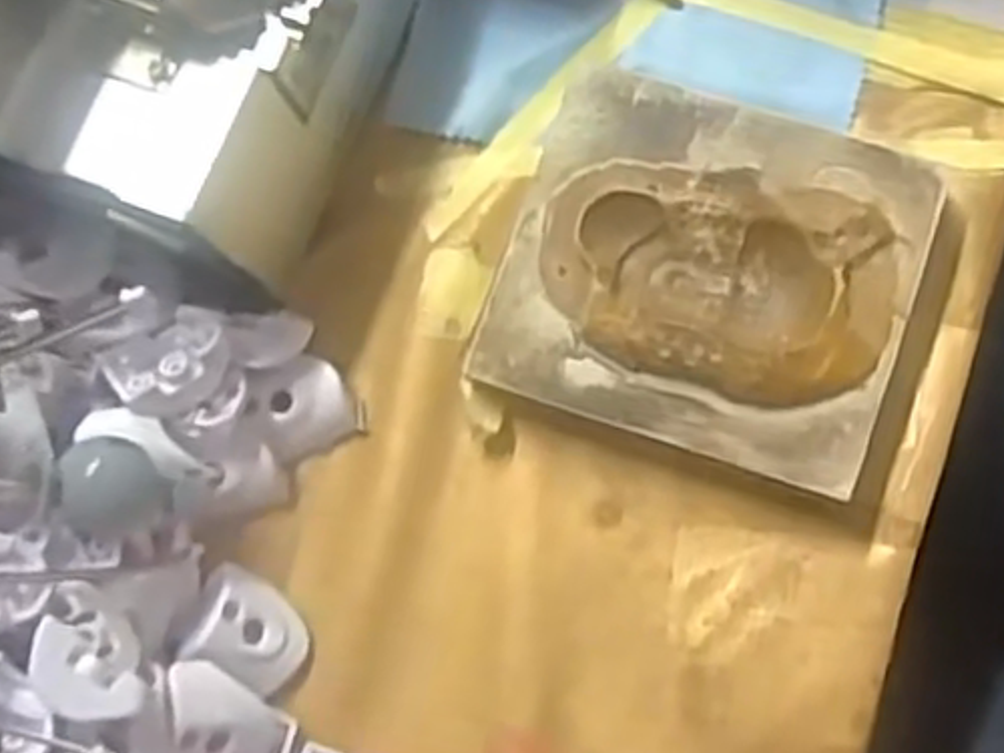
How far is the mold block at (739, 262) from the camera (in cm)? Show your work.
Edges: (515, 222), (927, 362)
Actual size ≈ 12.7 cm
Size in the image = √((927 − 515)² + (362 − 222)²) = 435 px
Focal length ≈ 1240 px
Depth = focal length × actual size / size in the image = 1240 × 12.7 / 435 = 36.2 cm
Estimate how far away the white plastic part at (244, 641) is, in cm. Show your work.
Edges: (199, 608), (308, 661)
Actual size ≈ 3.5 cm
Size in the image = √((308 − 199)² + (661 − 608)²) = 121 px
Depth = focal length × actual size / size in the image = 1240 × 3.5 / 121 = 35.9 cm
